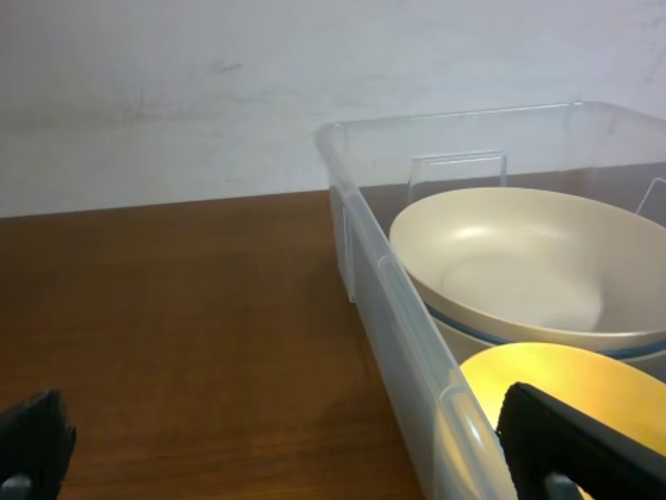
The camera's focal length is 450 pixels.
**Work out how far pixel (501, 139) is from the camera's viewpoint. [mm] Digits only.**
449

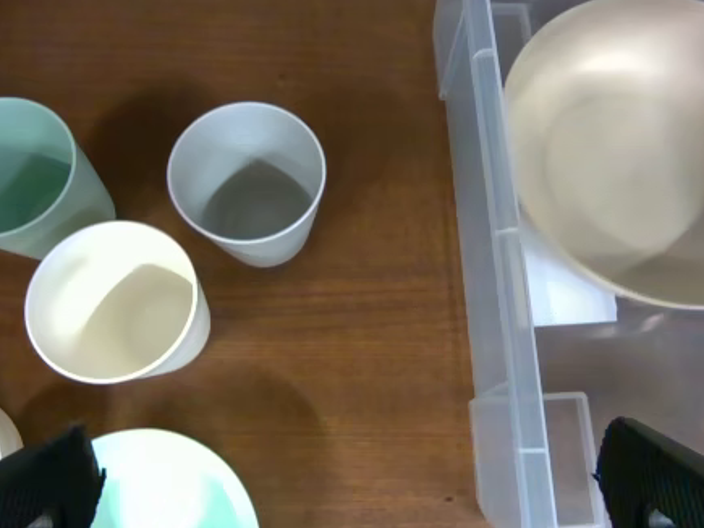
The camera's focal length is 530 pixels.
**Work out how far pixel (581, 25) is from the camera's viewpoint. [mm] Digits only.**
325

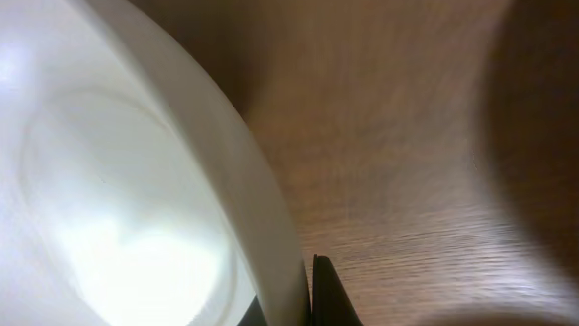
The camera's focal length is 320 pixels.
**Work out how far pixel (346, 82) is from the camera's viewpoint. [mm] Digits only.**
161

